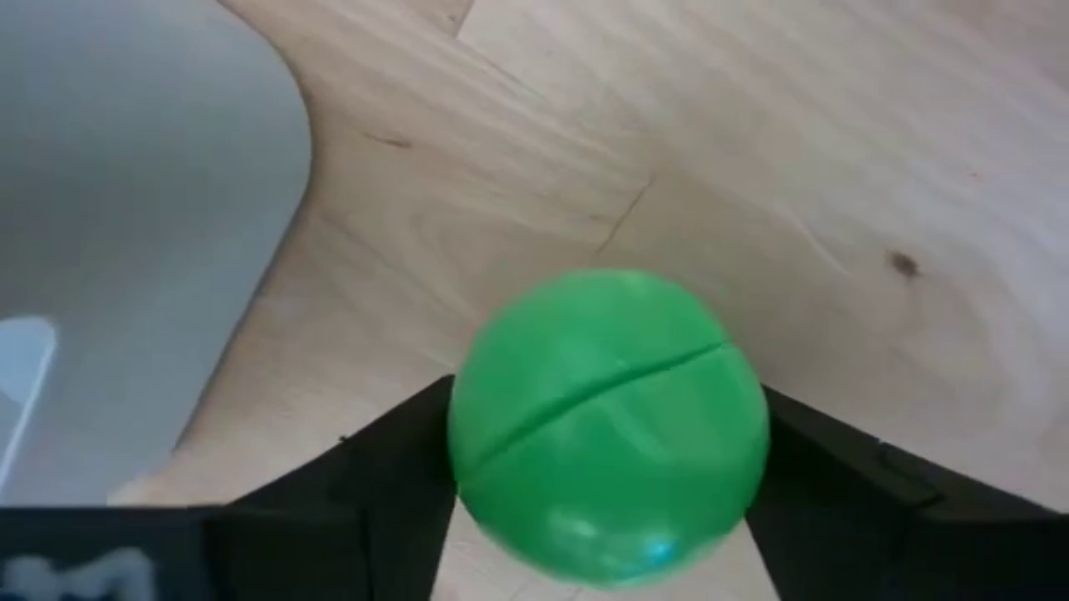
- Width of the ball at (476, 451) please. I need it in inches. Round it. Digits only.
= 2
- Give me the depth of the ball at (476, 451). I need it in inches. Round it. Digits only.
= 3
